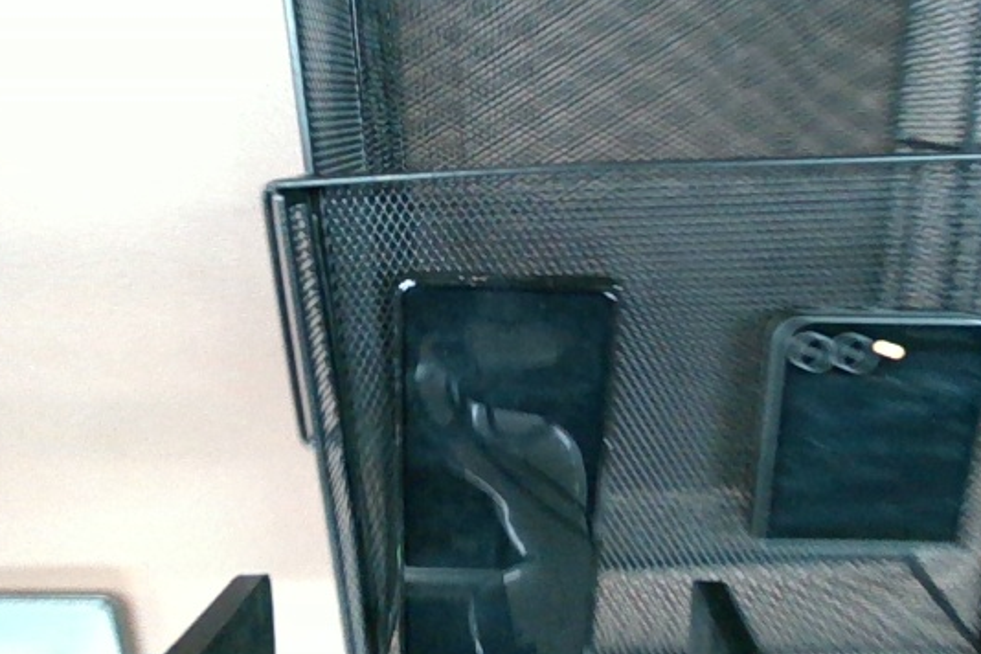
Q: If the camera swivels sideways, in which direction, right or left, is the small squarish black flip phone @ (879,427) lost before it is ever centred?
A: left
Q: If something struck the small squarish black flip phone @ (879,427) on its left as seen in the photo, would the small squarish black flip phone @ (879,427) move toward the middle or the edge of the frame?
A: the edge
